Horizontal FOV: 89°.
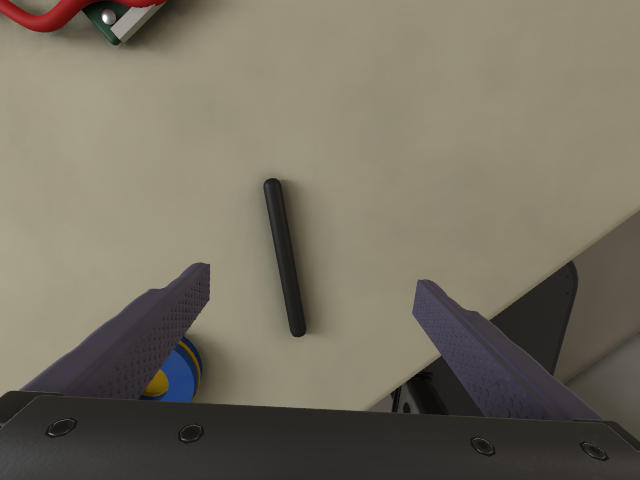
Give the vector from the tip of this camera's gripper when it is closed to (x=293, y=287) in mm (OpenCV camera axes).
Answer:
(-23, 17, 126)

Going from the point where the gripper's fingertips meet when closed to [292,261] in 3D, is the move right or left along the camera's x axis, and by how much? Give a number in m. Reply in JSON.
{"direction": "left", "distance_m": 0.024}

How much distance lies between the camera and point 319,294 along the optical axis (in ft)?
1.160

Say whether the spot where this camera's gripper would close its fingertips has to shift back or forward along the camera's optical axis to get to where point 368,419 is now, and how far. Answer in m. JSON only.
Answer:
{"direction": "back", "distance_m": 0.135}

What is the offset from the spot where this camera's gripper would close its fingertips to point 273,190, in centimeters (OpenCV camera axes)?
(-4.0, -7.8, 10.3)

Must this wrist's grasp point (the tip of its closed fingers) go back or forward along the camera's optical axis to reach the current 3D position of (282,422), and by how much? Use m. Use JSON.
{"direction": "back", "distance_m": 0.138}

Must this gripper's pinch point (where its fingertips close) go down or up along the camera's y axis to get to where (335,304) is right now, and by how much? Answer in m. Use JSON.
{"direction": "down", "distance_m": 0.039}

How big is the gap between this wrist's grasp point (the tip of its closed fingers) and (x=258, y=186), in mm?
157

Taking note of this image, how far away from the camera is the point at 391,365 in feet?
1.236

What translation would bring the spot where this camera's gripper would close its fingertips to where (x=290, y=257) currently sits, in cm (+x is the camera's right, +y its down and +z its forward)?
(-2.6, -1.4, 12.0)

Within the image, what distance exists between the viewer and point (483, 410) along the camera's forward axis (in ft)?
0.415

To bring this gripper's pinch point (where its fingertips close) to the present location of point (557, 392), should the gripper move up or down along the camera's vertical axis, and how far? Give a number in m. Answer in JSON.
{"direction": "down", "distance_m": 0.017}

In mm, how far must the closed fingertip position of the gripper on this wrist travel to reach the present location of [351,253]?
145

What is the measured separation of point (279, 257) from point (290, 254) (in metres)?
0.011

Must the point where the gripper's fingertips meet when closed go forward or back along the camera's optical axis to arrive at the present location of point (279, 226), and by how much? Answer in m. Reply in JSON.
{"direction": "forward", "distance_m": 0.111}

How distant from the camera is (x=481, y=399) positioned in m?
0.128

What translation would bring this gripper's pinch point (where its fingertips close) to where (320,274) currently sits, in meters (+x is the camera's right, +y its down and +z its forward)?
(0.004, 0.006, 0.143)

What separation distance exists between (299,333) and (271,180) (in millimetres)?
160

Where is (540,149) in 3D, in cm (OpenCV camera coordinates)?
(22.3, -9.1, 33.0)

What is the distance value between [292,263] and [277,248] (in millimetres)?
22
